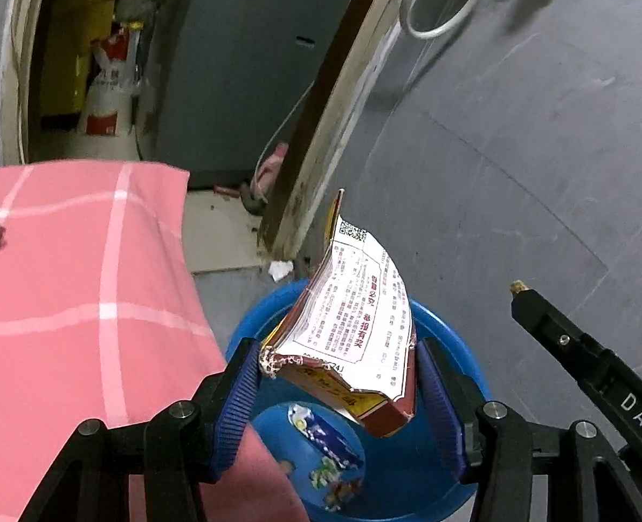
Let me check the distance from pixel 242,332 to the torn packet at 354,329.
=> Approximately 7.6 inches.
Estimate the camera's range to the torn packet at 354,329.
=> Approximately 4.3 inches.
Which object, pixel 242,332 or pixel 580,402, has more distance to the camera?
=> Pixel 580,402.
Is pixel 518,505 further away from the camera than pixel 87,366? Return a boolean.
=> False
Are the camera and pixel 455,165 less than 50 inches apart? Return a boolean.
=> True
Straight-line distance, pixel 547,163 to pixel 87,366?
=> Approximately 25.5 inches.
